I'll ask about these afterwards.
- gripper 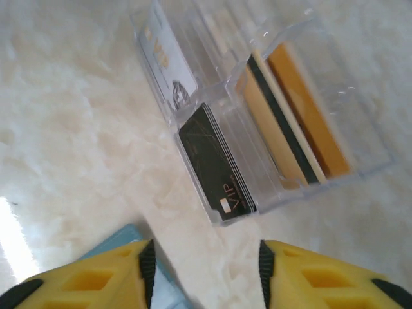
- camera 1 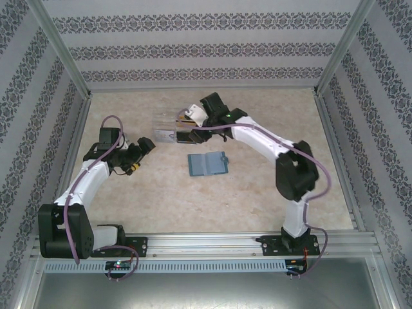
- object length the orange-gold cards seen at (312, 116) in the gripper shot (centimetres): 8.3
